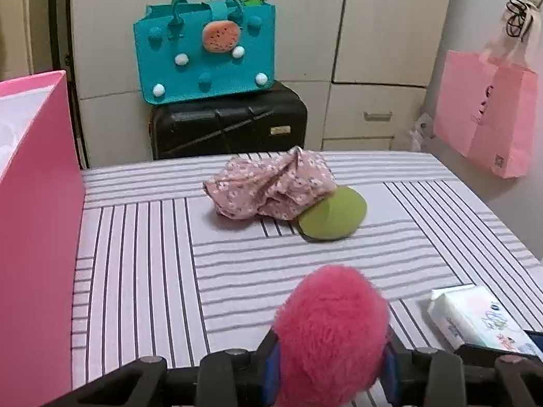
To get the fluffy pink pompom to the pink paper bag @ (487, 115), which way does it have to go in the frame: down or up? up
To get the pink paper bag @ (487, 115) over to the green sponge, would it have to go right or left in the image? left
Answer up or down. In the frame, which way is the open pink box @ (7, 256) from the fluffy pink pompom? up
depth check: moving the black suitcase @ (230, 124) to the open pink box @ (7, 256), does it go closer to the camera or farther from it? closer
